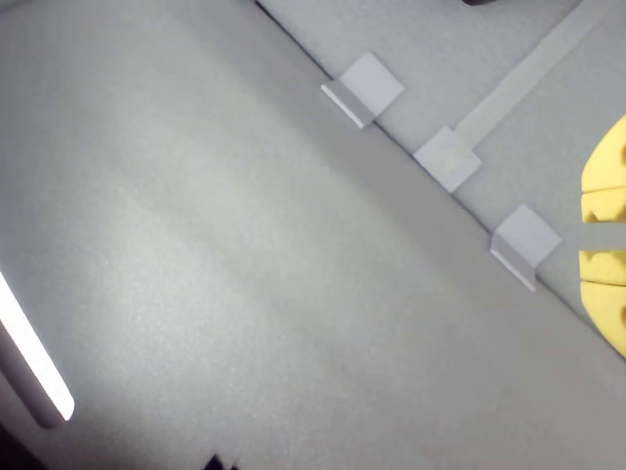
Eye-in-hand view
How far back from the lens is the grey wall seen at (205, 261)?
Maybe 37.2 centimeters.

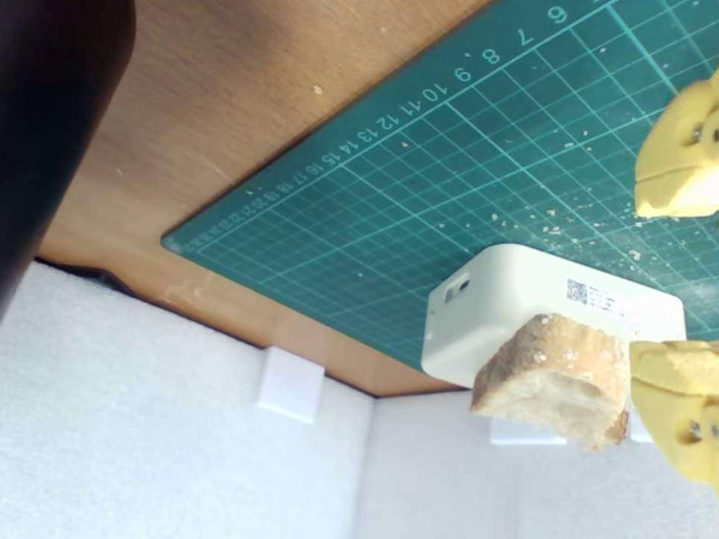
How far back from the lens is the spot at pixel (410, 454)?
Maybe 61.7 centimeters.

